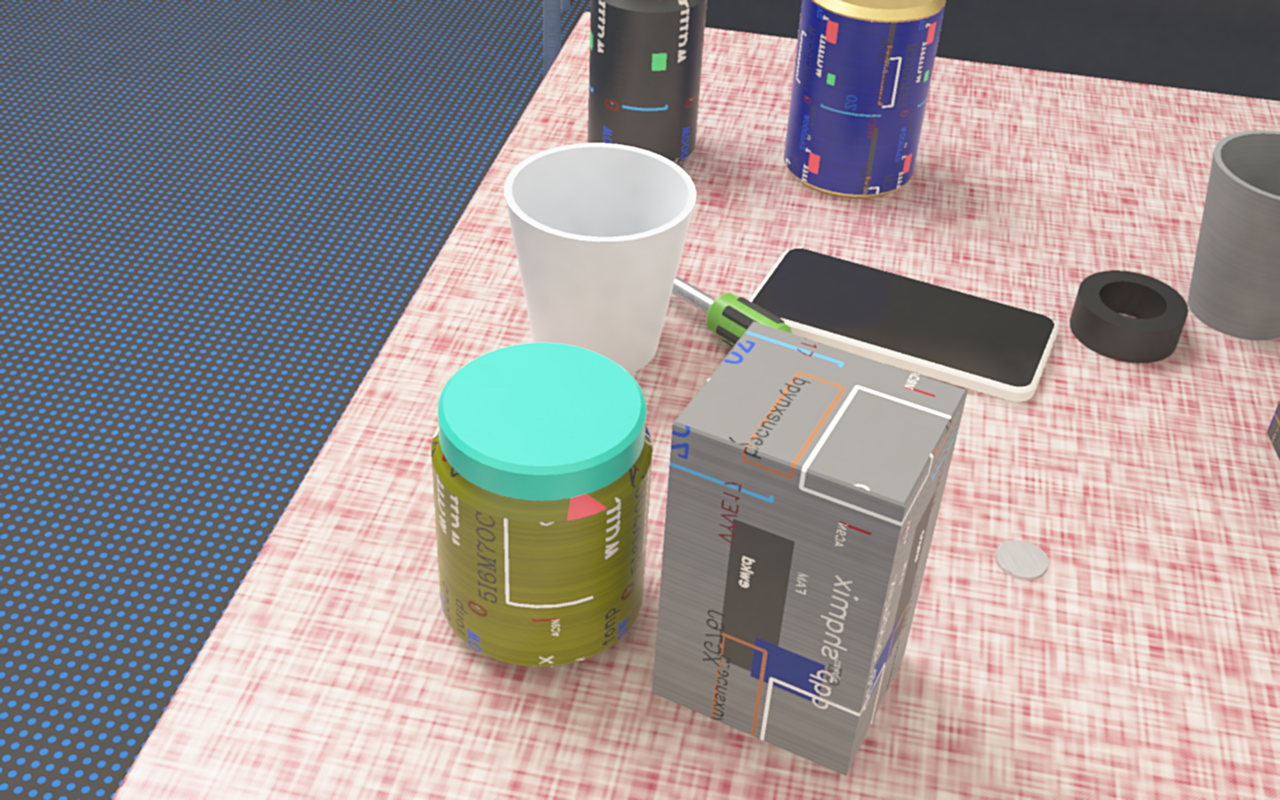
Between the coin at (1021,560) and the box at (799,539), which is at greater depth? the coin
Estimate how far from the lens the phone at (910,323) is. 674mm
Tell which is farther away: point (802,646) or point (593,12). point (593,12)
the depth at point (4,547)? 1494mm
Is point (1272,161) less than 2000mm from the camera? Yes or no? yes
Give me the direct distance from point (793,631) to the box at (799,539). 40mm
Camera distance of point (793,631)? 450mm
